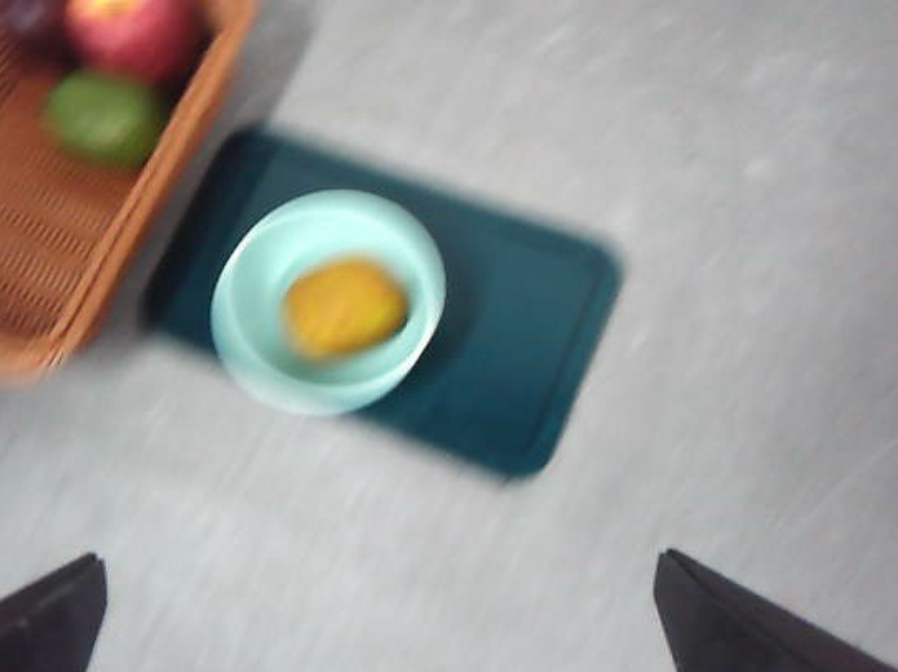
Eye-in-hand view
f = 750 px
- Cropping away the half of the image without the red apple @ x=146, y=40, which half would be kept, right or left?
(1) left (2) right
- 1
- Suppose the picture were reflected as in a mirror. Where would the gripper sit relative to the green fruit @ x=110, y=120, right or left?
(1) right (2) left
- 2
